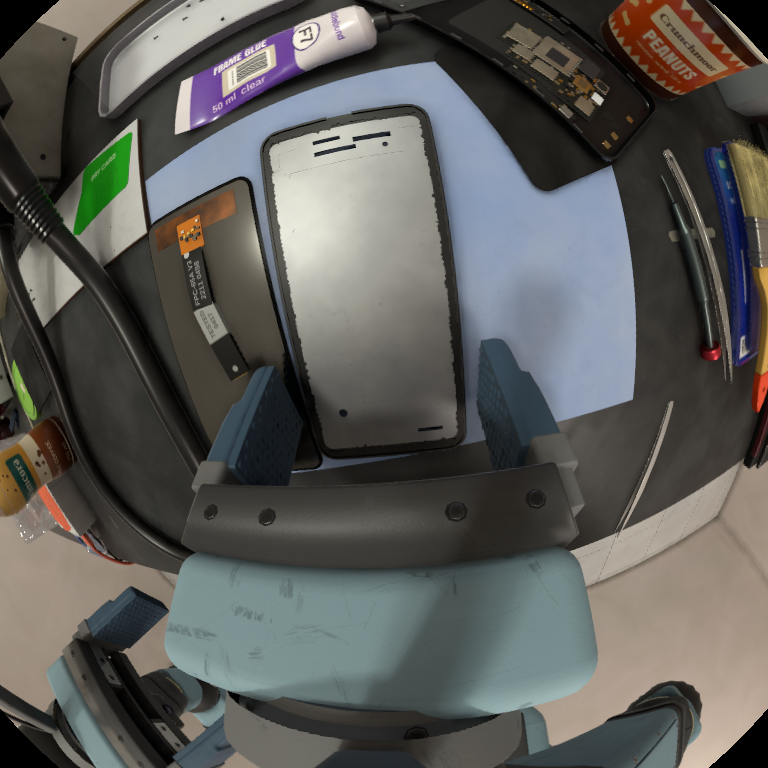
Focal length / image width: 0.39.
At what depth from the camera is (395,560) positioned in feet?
0.172

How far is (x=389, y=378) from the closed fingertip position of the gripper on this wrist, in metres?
0.006

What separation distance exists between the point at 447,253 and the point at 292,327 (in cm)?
7.3

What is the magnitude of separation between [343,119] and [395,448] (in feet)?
0.508

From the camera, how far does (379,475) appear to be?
16.4 centimetres

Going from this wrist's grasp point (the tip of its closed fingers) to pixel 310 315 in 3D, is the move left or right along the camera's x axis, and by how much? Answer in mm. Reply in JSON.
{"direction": "left", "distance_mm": 30}

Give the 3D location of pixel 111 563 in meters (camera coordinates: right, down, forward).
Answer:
(-1.963, 1.293, 1.266)

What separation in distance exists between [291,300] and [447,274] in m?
0.067

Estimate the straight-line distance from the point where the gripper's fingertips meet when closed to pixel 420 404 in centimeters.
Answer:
2.1

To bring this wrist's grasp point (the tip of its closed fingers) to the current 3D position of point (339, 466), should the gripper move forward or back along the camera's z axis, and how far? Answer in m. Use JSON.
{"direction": "forward", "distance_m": 0.030}

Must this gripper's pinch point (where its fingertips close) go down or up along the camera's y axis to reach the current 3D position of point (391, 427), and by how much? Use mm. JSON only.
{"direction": "down", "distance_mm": 20}

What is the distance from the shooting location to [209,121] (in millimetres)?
95

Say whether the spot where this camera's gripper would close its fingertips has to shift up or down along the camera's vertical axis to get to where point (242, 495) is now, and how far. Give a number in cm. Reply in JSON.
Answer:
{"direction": "down", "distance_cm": 2.8}

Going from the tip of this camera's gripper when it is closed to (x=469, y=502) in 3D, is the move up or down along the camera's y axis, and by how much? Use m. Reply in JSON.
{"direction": "down", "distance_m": 0.024}

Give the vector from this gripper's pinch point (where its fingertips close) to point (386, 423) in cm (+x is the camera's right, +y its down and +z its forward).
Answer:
(0.2, 1.8, 1.1)

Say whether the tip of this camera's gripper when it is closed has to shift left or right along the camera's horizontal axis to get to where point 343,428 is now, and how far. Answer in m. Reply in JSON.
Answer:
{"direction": "left", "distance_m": 0.018}

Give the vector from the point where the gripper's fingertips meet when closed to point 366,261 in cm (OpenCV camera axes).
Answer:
(-0.6, -5.1, -1.5)

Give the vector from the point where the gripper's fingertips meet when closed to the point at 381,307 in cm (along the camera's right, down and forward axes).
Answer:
(0.0, -3.3, -0.8)

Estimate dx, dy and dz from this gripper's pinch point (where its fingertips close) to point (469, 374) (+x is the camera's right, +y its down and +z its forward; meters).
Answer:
(0.041, -0.005, 0.006)

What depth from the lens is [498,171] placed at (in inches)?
4.04
